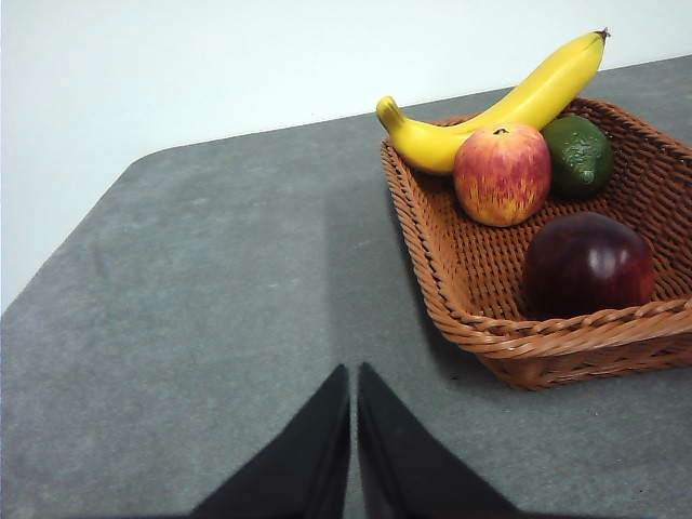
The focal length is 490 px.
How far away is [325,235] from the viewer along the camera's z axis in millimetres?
433

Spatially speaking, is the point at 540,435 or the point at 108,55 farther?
the point at 108,55

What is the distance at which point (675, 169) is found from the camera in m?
0.323

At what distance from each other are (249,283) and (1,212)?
553 mm

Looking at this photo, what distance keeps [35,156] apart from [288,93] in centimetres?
36.7

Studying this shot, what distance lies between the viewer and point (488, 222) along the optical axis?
1.208ft

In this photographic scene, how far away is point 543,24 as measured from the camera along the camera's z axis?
2.211 ft

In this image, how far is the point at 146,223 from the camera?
0.515 meters

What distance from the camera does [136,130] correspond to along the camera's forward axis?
0.702 m

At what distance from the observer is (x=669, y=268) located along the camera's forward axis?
1.006 feet

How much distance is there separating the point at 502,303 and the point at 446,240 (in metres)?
0.076

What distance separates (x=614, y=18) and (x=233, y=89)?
535 mm

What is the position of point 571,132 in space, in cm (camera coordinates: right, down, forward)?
(16.4, -9.7, 37.3)

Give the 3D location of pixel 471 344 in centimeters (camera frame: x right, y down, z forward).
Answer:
(5.0, 3.6, 21.0)

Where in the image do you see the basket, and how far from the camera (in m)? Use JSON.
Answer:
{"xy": [562, 340], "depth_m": 0.203}

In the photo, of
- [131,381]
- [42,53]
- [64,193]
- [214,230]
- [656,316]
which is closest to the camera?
[656,316]

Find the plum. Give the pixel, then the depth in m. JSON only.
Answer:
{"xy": [588, 265], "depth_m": 0.242}

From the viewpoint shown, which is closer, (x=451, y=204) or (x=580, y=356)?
(x=580, y=356)

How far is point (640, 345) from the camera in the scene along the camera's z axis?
0.226 m
